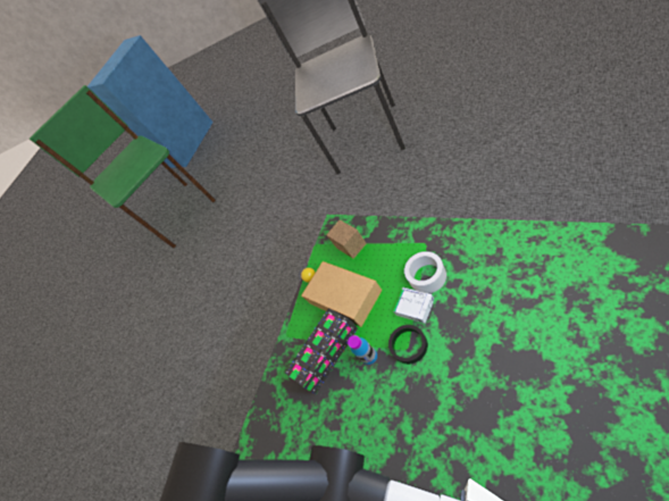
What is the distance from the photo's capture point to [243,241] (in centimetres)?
247.3

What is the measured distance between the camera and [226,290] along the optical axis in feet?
7.619

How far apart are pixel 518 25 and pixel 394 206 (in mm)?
1342

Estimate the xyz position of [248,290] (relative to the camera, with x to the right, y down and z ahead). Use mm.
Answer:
(-449, 207, 2256)

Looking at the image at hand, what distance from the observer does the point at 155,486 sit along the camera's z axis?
1.871m

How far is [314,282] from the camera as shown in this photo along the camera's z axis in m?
1.238

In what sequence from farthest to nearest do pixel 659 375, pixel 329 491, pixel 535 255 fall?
pixel 535 255 → pixel 659 375 → pixel 329 491

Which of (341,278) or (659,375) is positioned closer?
(659,375)

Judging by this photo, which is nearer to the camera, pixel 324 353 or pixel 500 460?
pixel 500 460

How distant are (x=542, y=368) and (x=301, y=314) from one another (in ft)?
2.114

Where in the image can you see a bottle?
[362,350]

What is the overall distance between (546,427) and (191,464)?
2.336 ft

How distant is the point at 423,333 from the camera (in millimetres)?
1054

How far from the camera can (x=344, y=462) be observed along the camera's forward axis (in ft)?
1.820

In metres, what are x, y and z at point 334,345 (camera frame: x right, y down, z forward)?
(0.000, 0.243, 1.104)

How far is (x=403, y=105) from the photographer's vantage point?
2520 millimetres

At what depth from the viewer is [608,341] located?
900 millimetres

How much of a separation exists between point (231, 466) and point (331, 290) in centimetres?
72.8

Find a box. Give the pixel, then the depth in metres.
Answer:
(342, 292), 1.178 metres
